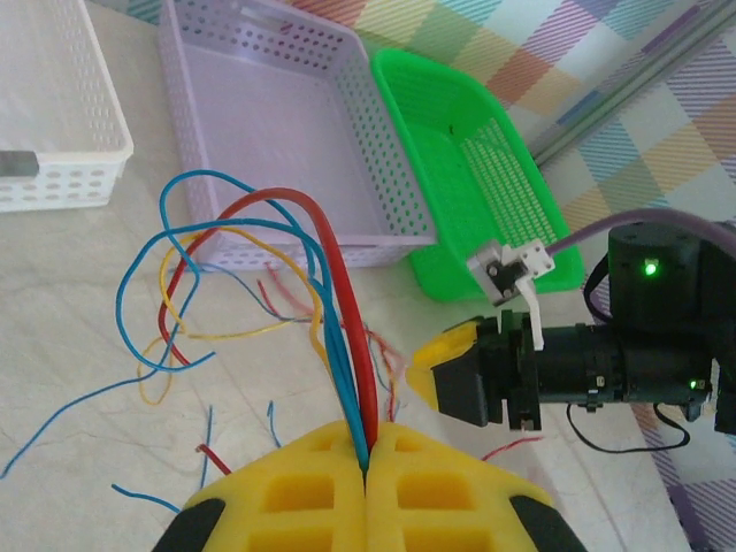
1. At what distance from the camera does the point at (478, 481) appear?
6.7 cm
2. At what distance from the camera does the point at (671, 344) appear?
29.0 cm
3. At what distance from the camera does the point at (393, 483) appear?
6.7 cm
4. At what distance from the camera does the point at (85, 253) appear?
37.0 cm
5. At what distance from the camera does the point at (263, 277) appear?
45.1 cm
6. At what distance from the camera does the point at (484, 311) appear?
61.8 cm
